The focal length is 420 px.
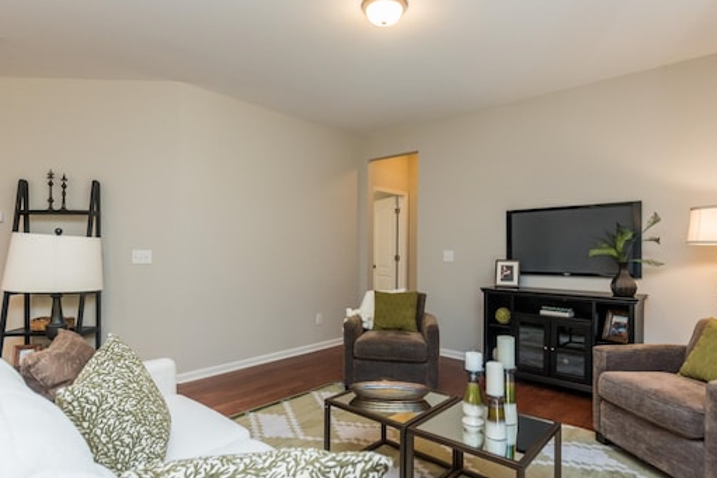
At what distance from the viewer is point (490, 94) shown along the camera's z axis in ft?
12.6

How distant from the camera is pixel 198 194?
375 centimetres

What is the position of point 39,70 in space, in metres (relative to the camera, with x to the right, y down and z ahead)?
(-2.40, -1.26, 3.32)

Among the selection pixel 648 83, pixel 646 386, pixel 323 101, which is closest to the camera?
pixel 646 386

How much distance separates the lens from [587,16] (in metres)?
2.55

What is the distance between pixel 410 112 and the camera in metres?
4.38

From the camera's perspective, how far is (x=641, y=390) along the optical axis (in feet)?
6.81

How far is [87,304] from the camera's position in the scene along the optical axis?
3460 millimetres

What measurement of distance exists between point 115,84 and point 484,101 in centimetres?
318

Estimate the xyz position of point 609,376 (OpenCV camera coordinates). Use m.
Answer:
(1.38, 0.75, 2.27)

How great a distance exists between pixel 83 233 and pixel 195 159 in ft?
3.52

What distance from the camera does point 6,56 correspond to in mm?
3085

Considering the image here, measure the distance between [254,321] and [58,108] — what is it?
239cm

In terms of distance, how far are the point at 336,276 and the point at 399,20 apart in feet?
9.79

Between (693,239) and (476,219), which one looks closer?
(693,239)

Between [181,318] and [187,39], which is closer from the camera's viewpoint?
[187,39]

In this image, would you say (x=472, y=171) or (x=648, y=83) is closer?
(x=648, y=83)

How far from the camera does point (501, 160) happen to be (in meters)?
4.09

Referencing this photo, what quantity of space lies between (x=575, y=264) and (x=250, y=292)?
2.96 metres

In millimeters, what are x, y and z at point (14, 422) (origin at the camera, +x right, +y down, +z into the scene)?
(-598, 321, 733)

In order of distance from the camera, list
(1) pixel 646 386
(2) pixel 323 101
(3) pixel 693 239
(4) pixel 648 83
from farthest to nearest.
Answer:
(2) pixel 323 101, (4) pixel 648 83, (3) pixel 693 239, (1) pixel 646 386

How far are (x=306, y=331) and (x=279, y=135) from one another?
6.88 feet

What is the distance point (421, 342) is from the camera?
3179mm
